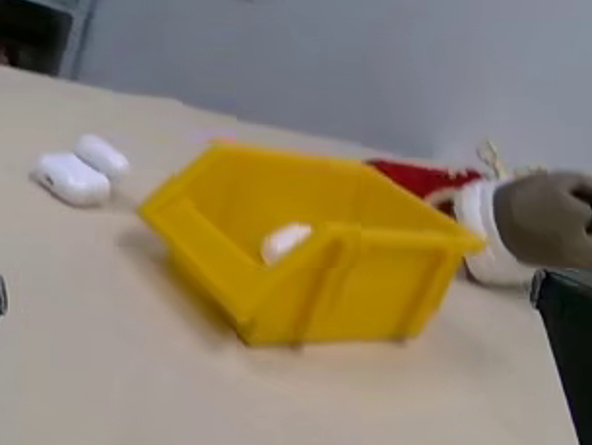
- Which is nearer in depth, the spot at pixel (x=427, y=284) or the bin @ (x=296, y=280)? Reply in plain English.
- Between the spot at pixel (x=427, y=284) and the bin @ (x=296, y=280), the one closer to the camera is the bin @ (x=296, y=280).
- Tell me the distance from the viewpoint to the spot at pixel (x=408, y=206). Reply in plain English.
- In this image, the depth of the spot at pixel (x=408, y=206) is roughly 563 millimeters.
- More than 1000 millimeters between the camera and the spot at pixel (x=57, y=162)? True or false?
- False
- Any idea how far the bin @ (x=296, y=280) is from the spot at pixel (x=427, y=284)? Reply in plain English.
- The spot at pixel (x=427, y=284) lies at a distance from the bin @ (x=296, y=280) of about 110 millimeters.
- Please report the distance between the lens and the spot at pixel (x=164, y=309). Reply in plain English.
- The depth of the spot at pixel (x=164, y=309) is 460 millimeters.
